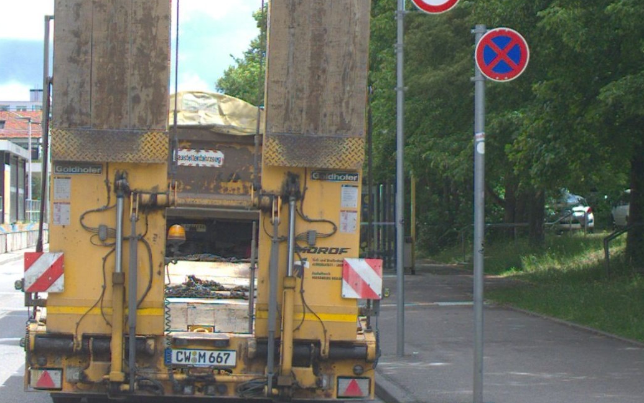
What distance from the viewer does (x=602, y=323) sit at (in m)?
28.8

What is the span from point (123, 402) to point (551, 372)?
7.52 m

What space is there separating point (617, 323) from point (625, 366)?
21.8ft

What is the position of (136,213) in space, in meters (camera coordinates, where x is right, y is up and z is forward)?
(-1.24, -0.08, 14.23)

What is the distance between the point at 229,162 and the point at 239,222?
2.36 ft

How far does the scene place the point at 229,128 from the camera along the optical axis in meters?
25.4

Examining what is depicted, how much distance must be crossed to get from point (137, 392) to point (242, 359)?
791mm

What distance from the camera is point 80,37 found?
1413cm

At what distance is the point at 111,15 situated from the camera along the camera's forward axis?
1414cm

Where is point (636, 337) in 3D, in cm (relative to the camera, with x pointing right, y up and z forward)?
(381, -165, 2612)

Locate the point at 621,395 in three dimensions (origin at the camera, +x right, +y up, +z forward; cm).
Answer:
(255, -165, 1830)

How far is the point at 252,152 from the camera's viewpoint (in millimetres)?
25531

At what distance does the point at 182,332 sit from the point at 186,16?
2129mm

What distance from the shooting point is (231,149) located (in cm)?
2546

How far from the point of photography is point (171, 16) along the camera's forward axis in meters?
14.2

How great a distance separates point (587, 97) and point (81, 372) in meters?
16.2

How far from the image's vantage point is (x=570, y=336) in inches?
1054

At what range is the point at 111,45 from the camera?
14.1 m
